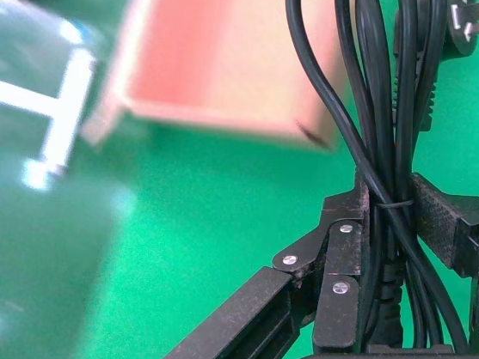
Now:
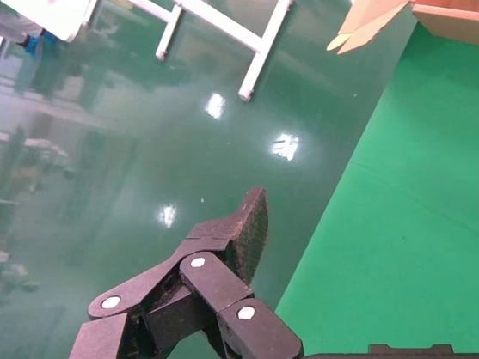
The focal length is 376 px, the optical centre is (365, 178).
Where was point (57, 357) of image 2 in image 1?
out of view
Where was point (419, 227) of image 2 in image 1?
[190, 320]
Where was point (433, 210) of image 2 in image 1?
[200, 301]
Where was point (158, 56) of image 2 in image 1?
out of view
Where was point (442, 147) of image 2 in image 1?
[198, 234]
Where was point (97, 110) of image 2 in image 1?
out of view
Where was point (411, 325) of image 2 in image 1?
out of view
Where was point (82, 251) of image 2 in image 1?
out of view
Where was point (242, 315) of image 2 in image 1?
on the gripper
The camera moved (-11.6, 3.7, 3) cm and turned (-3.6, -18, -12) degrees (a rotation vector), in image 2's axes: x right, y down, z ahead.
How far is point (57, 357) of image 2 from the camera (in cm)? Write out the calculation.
Match in image 1: out of view, so can't triangulate
Depth ≈ 182.7 cm
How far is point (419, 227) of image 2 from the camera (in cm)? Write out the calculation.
Match in image 1: (190, 320)
Lens distortion: small
Without the rotation = (190, 320) rotated by (3.6, 18, 12) degrees = (300, 258)
Disparity in x = 300 - 419 = -119 px
Pixels from centre = 300 - 365 = -65 px
Depth = (focal length * move right - pixels from centre * move ahead) / disparity = (376 * (-11.6) - (-65) * 3) / (-119) = (-4361.6 - (-195)) / (-119) = -4166.6 / (-119) = 35.0 cm
